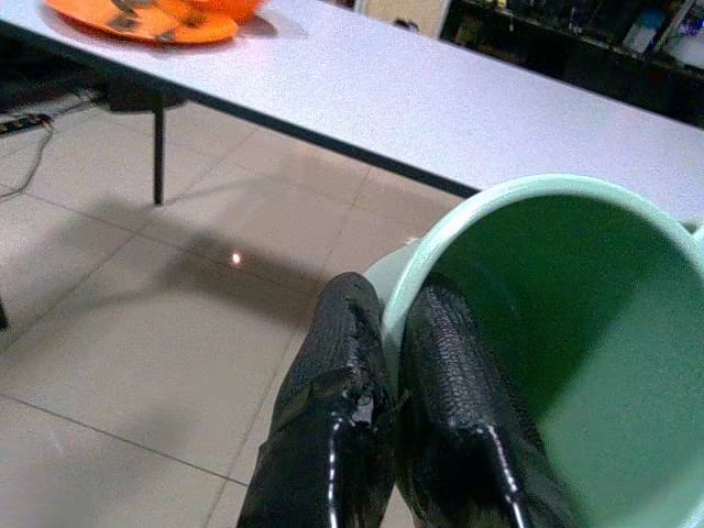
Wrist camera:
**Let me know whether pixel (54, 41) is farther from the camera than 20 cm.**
Yep

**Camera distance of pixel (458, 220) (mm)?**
79 mm

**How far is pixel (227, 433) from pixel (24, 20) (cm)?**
72 cm

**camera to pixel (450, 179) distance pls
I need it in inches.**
17 in

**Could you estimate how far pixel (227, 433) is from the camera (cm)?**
87 cm

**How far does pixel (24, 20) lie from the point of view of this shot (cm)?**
43 cm

